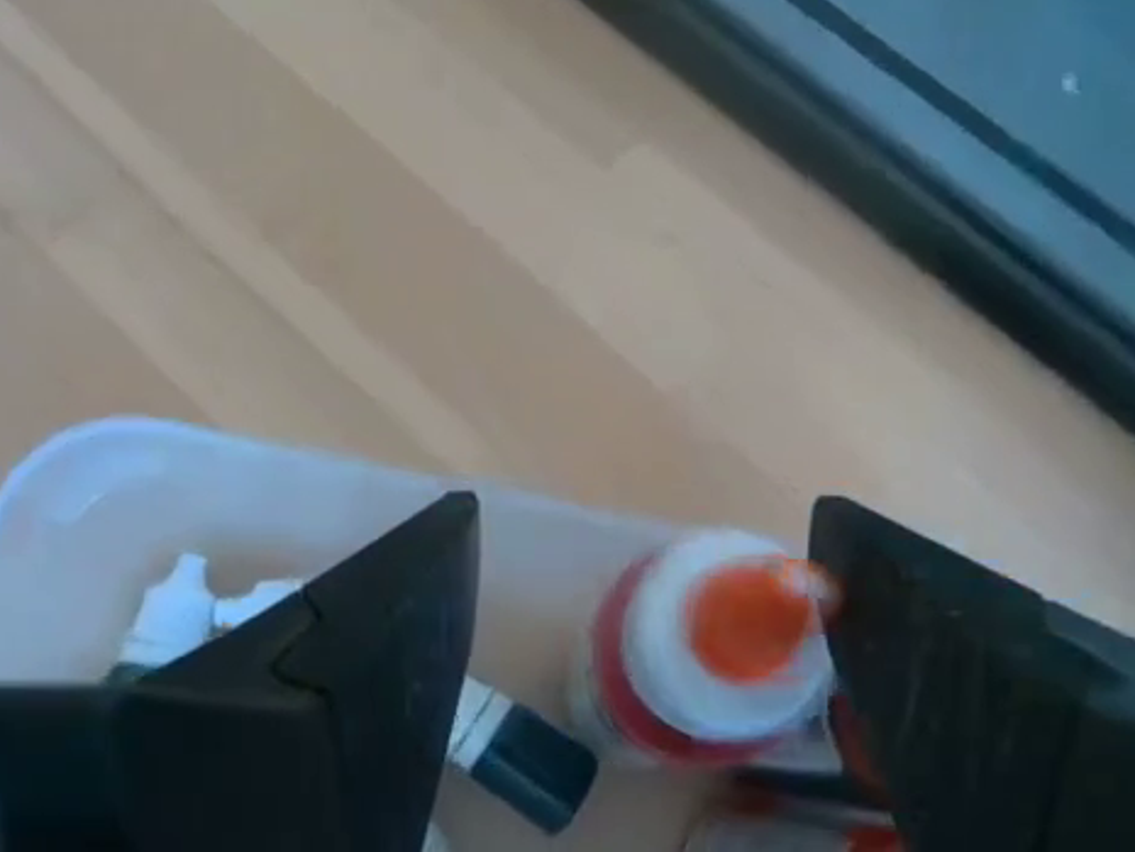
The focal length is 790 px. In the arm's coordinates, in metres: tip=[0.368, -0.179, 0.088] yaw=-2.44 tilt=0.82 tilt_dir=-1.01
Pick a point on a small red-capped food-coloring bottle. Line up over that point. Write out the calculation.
Small red-capped food-coloring bottle: pixel (701, 638)
Going straight down, the gripper lands at: (554, 654)
Error right in the picture ≈ 0.005 m
Error up in the picture ≈ -0.014 m (measured in the arm's xy plane; from this camera angle, the point appears above the landing spot)
Picture right, in the arm's axes = (cos(yaw), sin(yaw)) = (cos(-2.44), sin(-2.44)) = (-0.764, -0.645)
Picture up, in the arm's axes = (-sin(yaw), cos(yaw)) = (0.645, -0.764)
Move = error right × picture right + error up × picture up = 0.005 × (-0.764, -0.645) + (-0.014) × (0.645, -0.764) = (-0.013, 0.007) m
Target = tip + move = (0.368, -0.179) + (-0.013, 0.007) = (0.355, -0.172) m
Length of the move = √((-0.013)² + 0.007²) = 0.015 m
Lined up before moving (within 0.02 m)? 0.015 < 0.02, so yes
